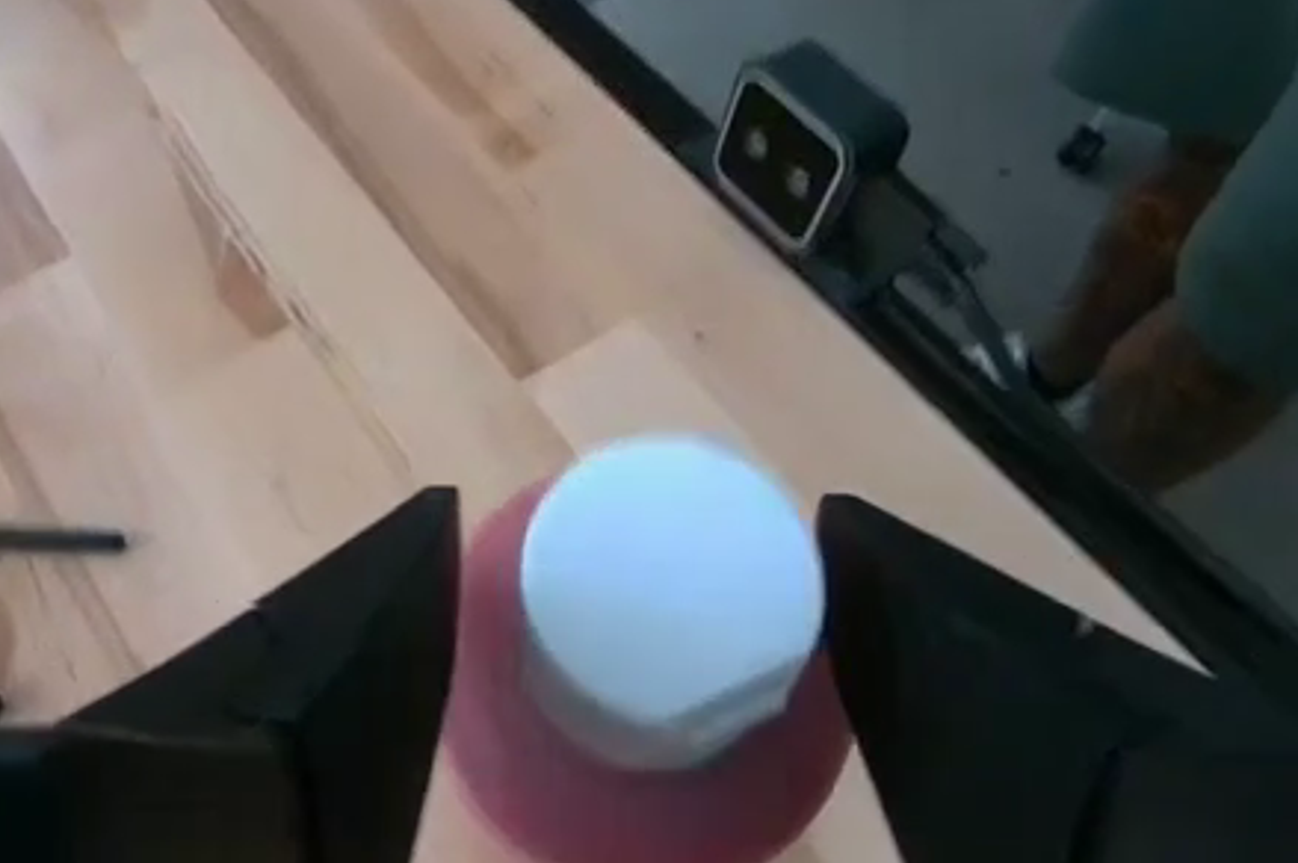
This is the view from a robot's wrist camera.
> To pick up the white cap, how wide is it across?
2.6 centimeters
